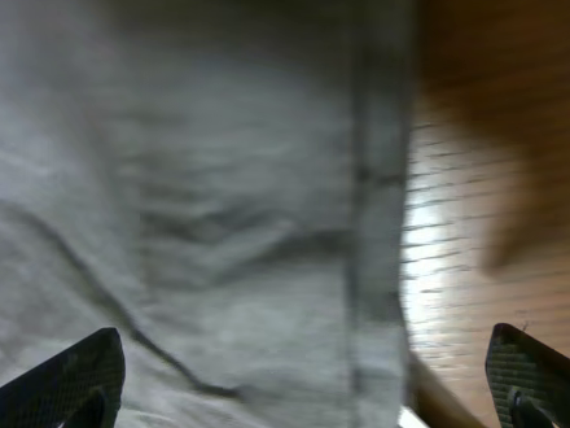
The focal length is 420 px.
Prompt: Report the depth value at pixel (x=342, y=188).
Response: 102mm

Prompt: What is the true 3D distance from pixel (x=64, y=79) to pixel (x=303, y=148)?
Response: 60mm

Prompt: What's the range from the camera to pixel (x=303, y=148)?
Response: 98mm

